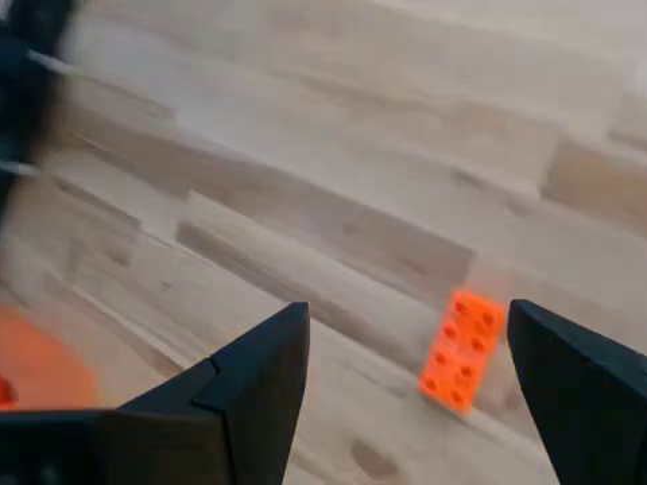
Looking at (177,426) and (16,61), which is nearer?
(177,426)

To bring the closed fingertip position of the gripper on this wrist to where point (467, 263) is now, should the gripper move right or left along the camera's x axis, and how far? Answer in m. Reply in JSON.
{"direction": "right", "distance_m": 0.068}

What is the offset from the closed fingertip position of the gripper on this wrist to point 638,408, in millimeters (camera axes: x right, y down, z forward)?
(21, 4, -51)

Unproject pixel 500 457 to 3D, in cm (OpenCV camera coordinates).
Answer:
(10.6, 12.8, 24.9)

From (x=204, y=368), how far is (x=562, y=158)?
0.809ft

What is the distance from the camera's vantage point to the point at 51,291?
1.454 ft

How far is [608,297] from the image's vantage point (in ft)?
0.753

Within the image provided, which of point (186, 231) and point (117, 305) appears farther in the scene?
point (117, 305)

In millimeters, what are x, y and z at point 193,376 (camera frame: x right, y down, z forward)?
(-20, 21, 72)

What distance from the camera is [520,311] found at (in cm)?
9.6

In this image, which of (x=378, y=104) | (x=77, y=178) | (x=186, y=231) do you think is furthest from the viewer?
(x=77, y=178)

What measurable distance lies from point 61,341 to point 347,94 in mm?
346

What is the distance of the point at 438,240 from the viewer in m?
0.277

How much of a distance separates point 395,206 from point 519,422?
154 millimetres

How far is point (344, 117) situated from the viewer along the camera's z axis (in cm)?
31.4

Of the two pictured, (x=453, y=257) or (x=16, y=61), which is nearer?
(x=453, y=257)

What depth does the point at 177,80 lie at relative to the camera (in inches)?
15.37

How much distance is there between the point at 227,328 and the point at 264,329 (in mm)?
268

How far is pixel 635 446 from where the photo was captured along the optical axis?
0.057 metres

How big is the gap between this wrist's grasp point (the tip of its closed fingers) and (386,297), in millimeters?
185

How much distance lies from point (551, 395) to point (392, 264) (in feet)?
0.691

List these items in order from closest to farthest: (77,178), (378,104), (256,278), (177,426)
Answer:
(177,426) < (378,104) < (256,278) < (77,178)

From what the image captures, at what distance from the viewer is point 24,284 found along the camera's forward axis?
0.463 metres

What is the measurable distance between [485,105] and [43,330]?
1.443 feet

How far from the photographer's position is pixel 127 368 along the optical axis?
392mm

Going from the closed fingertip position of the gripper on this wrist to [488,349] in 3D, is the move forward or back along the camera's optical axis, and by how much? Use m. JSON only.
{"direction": "forward", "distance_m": 0.133}

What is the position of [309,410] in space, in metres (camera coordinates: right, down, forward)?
(-0.009, 0.118, 0.310)
